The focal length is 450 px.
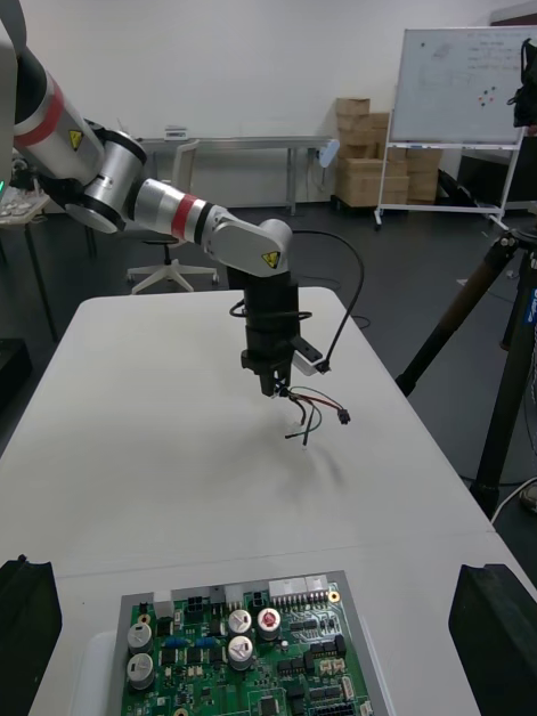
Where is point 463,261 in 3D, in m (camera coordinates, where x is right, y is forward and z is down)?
(1.658, 3.831, -0.821)

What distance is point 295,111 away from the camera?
446.5cm

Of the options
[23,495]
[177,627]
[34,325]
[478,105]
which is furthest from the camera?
[478,105]

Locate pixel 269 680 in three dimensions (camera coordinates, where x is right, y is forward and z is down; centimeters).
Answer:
(0.1, 31.9, 23.3)

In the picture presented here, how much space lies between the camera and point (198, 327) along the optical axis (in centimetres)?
112.7

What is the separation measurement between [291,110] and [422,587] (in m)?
4.786

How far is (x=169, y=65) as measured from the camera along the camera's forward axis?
4120 millimetres

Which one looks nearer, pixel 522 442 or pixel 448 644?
pixel 448 644

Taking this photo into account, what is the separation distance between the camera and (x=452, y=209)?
4776mm

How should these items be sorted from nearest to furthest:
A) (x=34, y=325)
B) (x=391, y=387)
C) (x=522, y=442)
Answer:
1. (x=391, y=387)
2. (x=522, y=442)
3. (x=34, y=325)

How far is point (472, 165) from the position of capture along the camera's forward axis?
4804 mm

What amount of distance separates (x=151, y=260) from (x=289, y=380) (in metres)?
3.200

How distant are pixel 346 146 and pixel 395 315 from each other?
2.573 metres

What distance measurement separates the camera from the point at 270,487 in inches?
26.52

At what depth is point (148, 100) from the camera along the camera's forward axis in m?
4.230

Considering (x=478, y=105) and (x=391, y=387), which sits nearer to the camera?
(x=391, y=387)

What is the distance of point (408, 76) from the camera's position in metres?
4.117

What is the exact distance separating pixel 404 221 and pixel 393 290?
6.572ft

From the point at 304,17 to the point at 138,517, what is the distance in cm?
486.0

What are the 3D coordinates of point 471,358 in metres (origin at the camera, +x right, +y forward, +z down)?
(1.156, 2.566, 0.003)

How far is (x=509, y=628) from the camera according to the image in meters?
0.078

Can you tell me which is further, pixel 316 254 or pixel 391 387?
pixel 316 254

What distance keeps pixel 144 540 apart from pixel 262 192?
477.8cm
